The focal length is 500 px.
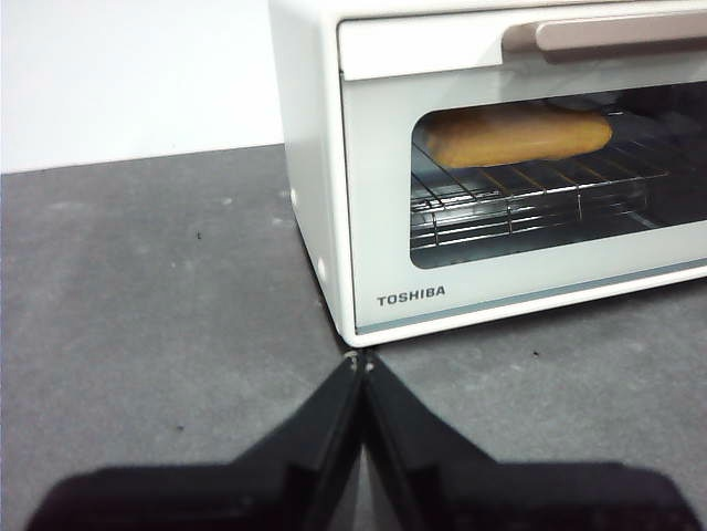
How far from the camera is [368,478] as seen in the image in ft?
0.82

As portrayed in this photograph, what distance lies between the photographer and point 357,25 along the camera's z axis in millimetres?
204

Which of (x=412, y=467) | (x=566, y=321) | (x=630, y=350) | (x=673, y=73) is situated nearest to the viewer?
(x=412, y=467)

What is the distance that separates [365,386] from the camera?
108mm

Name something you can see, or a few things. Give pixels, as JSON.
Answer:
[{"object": "wire rack", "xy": [519, 194]}]

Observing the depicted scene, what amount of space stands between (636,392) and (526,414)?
6.8 cm

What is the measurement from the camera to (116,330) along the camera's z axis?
0.36 metres

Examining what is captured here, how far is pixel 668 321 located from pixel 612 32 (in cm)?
21.8

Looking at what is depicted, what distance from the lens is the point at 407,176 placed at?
9.75 inches

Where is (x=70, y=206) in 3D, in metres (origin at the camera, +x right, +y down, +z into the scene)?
(-0.328, -0.067, 0.567)

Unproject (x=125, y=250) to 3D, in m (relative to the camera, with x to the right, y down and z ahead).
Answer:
(-0.221, -0.015, 0.471)

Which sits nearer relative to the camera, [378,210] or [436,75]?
[436,75]

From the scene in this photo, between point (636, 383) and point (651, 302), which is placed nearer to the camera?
point (636, 383)

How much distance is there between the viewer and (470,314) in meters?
0.30

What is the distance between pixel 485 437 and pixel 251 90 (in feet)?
1.89

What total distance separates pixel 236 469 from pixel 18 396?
0.33 m

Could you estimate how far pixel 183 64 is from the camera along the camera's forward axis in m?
0.65

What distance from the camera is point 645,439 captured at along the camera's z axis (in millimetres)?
261
